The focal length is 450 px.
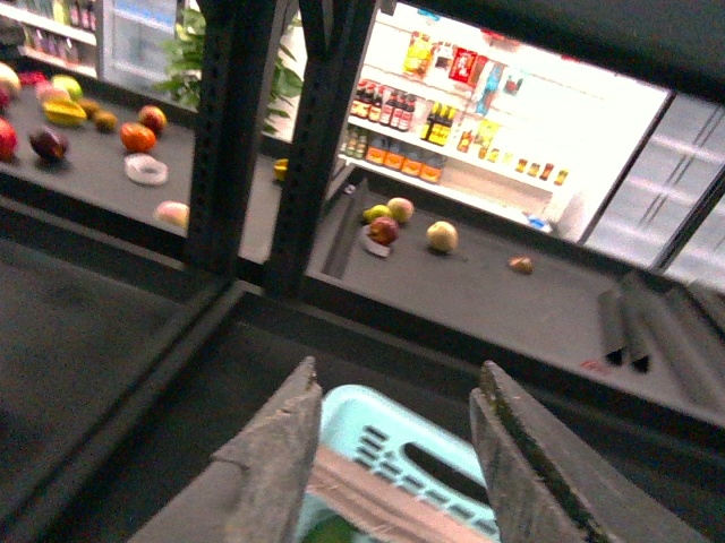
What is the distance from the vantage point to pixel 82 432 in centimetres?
48.7

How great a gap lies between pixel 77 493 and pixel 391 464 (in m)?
0.31

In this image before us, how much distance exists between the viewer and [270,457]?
0.233ft

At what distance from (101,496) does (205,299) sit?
320mm

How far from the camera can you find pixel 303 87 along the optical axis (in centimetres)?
63.5

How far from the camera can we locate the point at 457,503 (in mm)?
448

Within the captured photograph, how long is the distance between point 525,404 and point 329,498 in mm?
206

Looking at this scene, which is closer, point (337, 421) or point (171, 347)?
point (337, 421)

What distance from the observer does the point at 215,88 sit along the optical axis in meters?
0.64

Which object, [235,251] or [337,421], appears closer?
[337,421]

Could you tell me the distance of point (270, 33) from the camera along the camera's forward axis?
61.3cm

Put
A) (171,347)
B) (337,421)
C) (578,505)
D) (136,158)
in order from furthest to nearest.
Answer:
(136,158) → (171,347) → (337,421) → (578,505)

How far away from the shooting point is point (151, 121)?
139.6cm

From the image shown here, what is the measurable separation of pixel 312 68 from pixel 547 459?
25.21 inches

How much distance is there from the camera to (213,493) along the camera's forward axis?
0.06m

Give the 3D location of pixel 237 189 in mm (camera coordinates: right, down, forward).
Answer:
(-199, -142, 723)

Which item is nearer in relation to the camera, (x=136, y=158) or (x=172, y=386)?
(x=172, y=386)

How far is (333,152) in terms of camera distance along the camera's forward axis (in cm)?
68.8

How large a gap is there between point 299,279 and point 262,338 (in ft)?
0.40

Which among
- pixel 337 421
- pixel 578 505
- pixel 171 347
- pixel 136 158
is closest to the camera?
pixel 578 505

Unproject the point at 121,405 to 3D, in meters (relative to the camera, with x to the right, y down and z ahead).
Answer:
(-0.287, 0.153, 0.537)

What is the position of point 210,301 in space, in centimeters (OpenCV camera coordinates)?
(-24.7, 3.8, 73.6)

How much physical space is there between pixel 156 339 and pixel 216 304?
0.419ft
